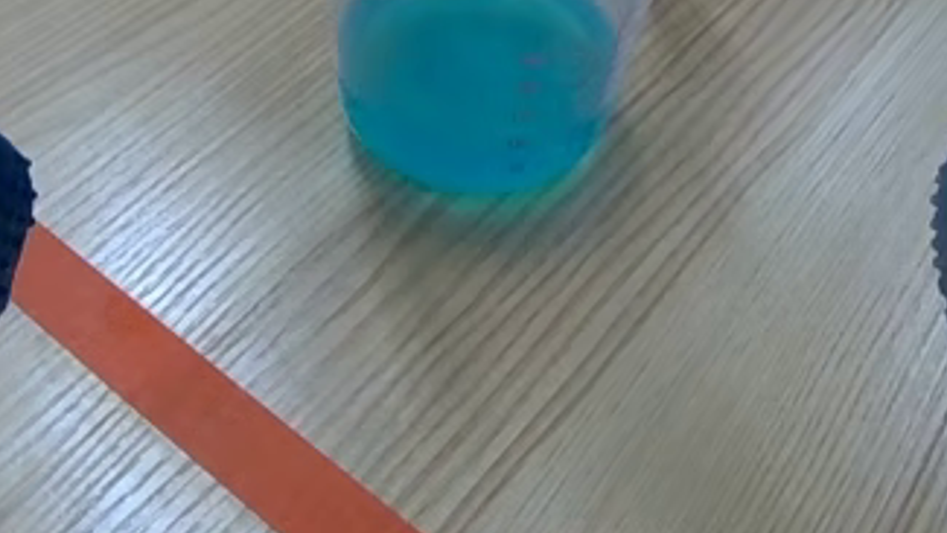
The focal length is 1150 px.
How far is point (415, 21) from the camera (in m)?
0.271
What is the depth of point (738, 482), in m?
0.256
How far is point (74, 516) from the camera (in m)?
0.251
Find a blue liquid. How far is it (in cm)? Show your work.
Position in the image: (473, 77)
Edge pixels: (342, 77), (604, 94)
Apparent span = √((604 - 342)² + (94 - 77)²) = 263 px
Real span ≈ 6.8 cm
Distance = focal length × real span / apparent span = 1150 × 6.8 / 263 = 29.7 cm
